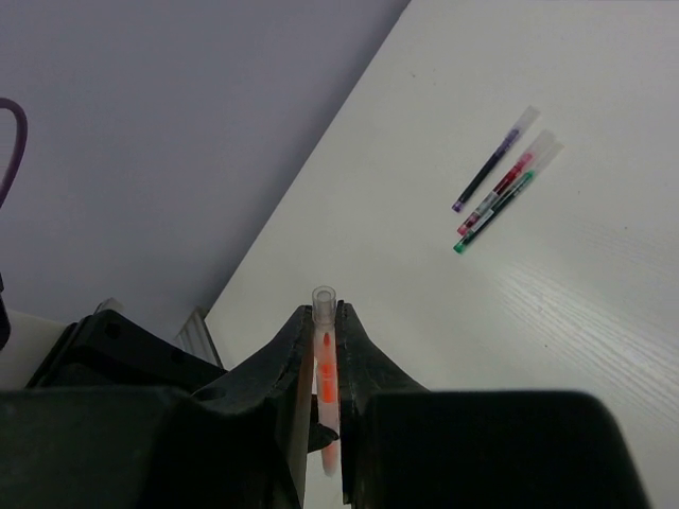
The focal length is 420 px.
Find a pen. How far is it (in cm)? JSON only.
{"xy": [532, 113], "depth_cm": 46.3}
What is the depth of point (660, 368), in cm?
30.9
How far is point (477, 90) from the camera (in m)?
0.530
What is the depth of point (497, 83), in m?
0.513
